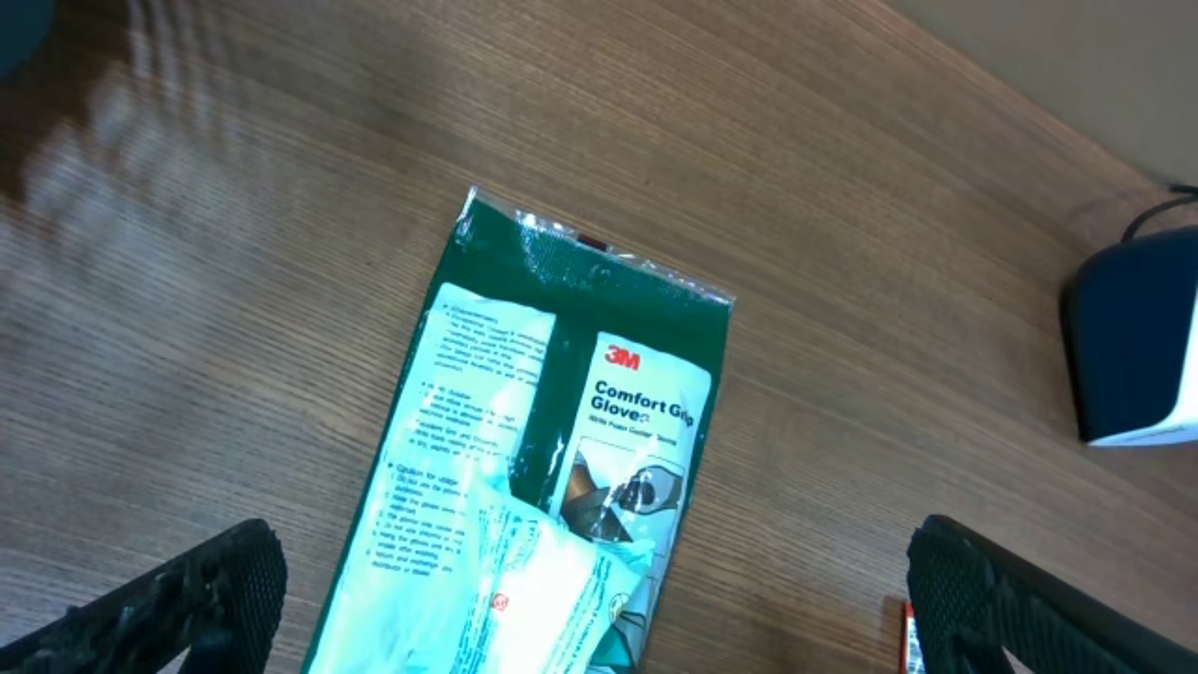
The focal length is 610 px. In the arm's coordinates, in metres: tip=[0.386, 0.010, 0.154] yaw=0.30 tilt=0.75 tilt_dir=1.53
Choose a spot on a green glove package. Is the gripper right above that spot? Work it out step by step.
Green glove package: at (545, 467)
Where the gripper would land: (488, 516)
Gap right in the picture ≈ 0.022 m
Gap up in the picture ≈ 0.019 m
Picture right, in the arm's axes = (cos(yaw), sin(yaw)) = (cos(0.30), sin(0.30)) = (0.955, 0.296)
Picture up, in the arm's axes = (-sin(yaw), cos(yaw)) = (-0.296, 0.955)
Move = gap right × picture right + gap up × picture up = 0.022 × (0.955, 0.296) + 0.019 × (-0.296, 0.955) = (0.015, 0.025) m
Target = tip + move = (0.386, 0.010) + (0.015, 0.025) = (0.401, 0.035) m
Distance to move = √(0.015² + 0.025²) = 0.029 m
Lined up (within 0.02 m)? 0.029 ≥ 0.02, so no
